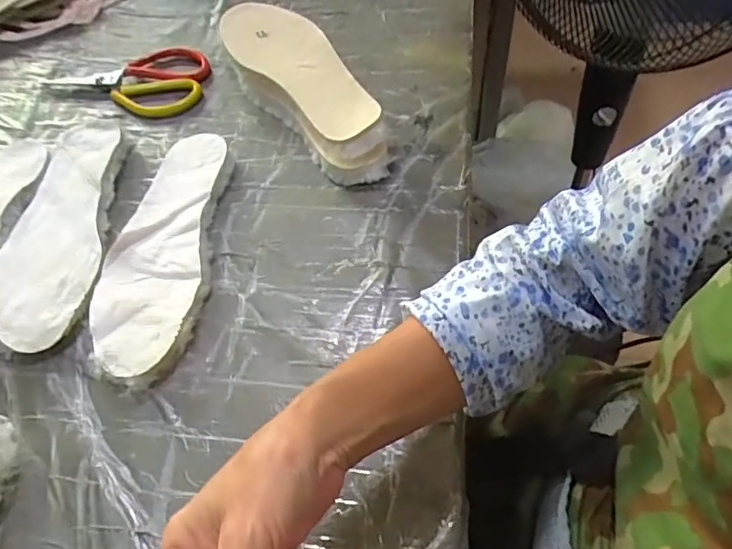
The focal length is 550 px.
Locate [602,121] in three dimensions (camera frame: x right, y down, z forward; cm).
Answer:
(32.6, -21.0, 76.4)

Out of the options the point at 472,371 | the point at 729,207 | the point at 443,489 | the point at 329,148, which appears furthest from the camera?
the point at 329,148

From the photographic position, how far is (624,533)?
0.276 metres

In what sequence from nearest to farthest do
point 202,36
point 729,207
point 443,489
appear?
point 729,207
point 443,489
point 202,36

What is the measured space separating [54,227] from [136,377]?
187 millimetres

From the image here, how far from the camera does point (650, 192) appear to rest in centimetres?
28.1

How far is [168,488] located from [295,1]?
0.580m

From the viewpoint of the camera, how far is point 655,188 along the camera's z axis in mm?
279

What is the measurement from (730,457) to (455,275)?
168mm

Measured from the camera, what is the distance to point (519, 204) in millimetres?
1225

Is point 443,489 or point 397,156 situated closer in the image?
point 443,489

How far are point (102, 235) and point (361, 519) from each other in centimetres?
33.8

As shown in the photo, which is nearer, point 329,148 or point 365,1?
point 329,148

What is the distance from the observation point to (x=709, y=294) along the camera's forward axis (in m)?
0.234

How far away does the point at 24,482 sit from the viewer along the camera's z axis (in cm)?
39.1

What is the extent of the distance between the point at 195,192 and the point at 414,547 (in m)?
0.354

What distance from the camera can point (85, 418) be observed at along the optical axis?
0.413m

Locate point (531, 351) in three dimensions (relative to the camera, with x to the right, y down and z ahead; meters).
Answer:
(0.095, 0.044, 0.319)

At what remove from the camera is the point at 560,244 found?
319mm

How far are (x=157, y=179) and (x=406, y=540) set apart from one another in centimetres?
39.4

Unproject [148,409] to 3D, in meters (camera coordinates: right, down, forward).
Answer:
(-0.162, 0.101, 0.412)

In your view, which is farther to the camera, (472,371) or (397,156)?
(397,156)

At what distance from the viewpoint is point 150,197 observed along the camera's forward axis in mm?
517
